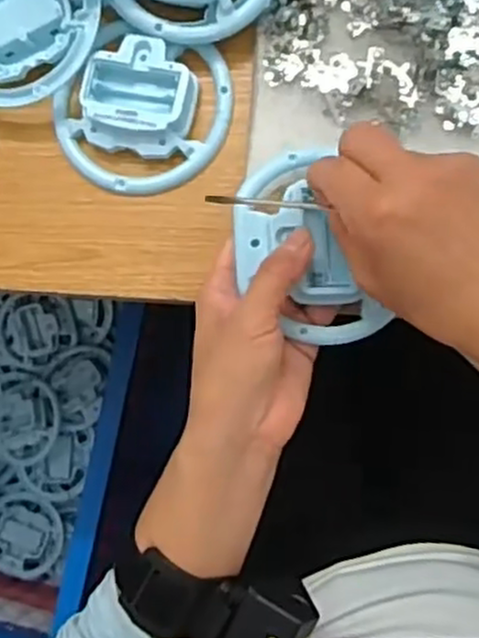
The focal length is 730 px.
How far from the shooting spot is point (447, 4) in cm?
40.2

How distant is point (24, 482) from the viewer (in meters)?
0.87

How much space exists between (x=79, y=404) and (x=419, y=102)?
1.898 ft

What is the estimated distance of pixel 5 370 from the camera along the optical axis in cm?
91.1

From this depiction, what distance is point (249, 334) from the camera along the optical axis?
0.34 m

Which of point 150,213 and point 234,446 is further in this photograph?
point 150,213

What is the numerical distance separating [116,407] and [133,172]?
0.34m

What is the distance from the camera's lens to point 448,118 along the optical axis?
401mm

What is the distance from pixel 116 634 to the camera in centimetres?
34.7

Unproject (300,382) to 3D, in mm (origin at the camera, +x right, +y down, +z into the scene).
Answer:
(31, 33, 375)

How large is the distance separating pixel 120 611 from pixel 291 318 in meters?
0.17

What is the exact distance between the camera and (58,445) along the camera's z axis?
2.844 ft

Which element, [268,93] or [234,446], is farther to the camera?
[268,93]

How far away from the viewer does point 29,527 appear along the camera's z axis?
90.2 cm

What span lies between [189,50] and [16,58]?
4.05 inches

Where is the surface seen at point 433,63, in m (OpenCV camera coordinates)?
(0.105, -0.138, 0.398)

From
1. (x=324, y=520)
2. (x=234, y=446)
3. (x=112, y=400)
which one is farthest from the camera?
(x=112, y=400)

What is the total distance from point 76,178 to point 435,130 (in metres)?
0.20

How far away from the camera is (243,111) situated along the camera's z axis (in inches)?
16.68

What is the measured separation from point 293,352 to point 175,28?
193 mm

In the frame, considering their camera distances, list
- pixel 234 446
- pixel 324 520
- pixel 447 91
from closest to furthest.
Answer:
pixel 234 446
pixel 447 91
pixel 324 520

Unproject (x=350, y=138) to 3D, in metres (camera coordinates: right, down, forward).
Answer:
(0.050, -0.081, 0.331)

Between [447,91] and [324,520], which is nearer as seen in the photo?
[447,91]
